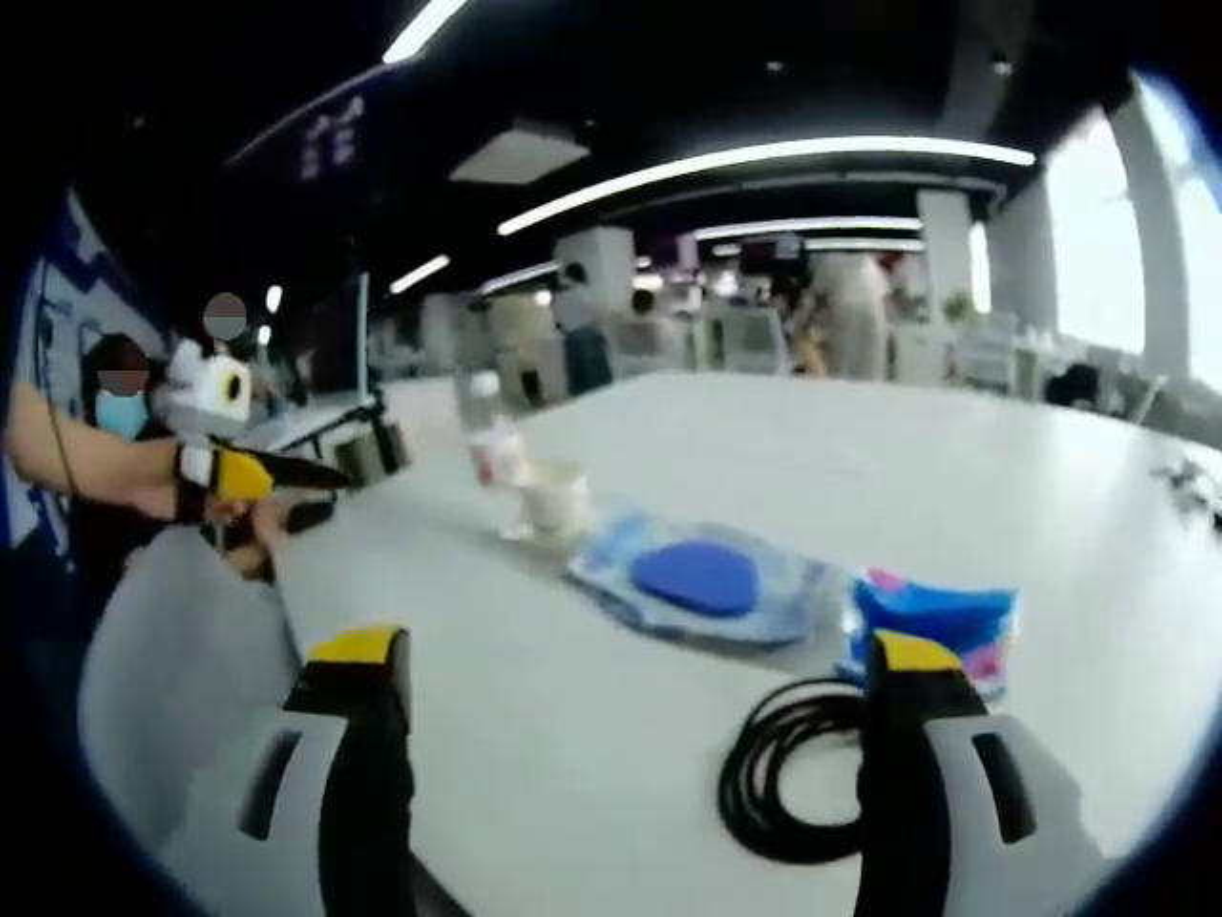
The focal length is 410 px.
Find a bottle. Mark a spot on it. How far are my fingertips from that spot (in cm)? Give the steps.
Where the fingertips would meet: at (665, 624), depth ≈ 12.8 cm
Bottle: at (493, 438), depth ≈ 38.7 cm
Forward = object depth − fingertip depth = 38.7 − 12.8 = 25.9 cm
Right of the fingertips ≈ -14.9 cm
Down from the fingertips ≈ -7.6 cm
Total distance = √(forward² + right² + down²) = √(25.9² + (-14.9)² + (-7.6)²) = 30.8 cm
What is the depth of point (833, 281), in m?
2.167
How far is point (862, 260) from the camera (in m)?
2.039
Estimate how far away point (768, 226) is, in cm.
459.8
